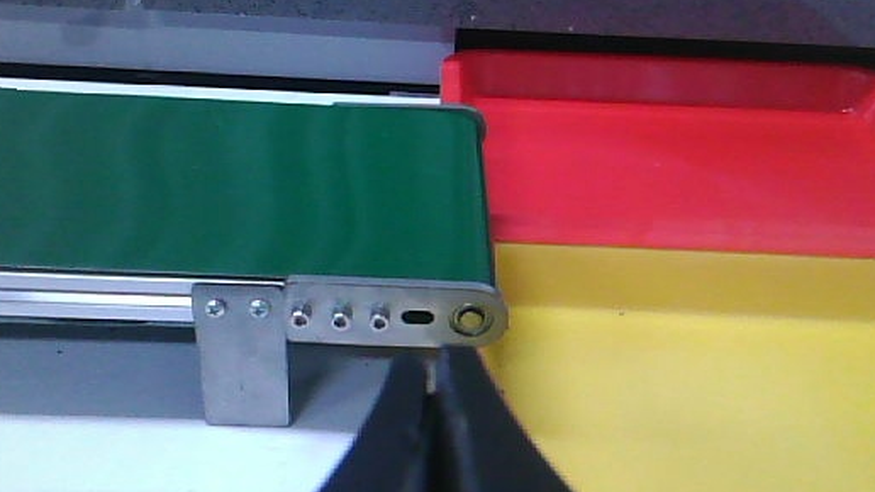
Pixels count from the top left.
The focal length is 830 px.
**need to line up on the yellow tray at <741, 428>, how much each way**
0.121m to the right, 0.138m down

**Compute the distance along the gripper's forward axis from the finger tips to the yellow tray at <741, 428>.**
0.186m

